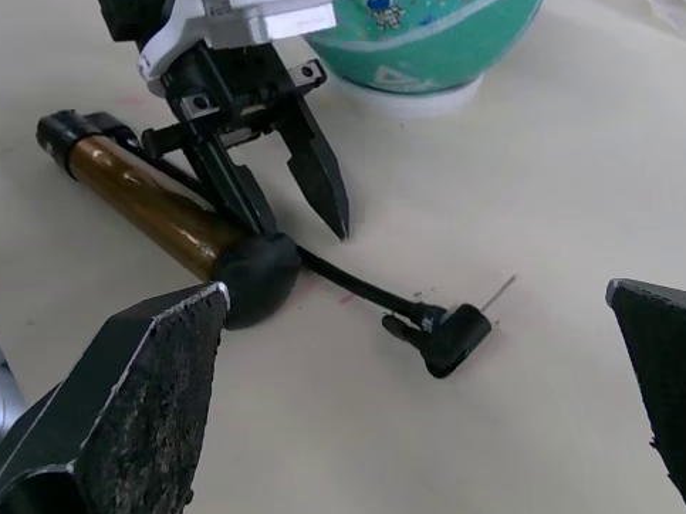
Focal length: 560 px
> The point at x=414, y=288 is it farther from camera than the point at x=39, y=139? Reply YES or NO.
NO.
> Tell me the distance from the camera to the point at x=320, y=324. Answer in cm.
Approximately 23.9 cm.
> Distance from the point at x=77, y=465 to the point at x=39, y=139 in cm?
Approximately 30.9 cm.
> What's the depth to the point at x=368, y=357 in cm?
Approximately 22.6 cm.
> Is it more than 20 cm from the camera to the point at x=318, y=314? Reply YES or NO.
YES.
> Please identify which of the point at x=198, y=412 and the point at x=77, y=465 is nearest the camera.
The point at x=77, y=465.
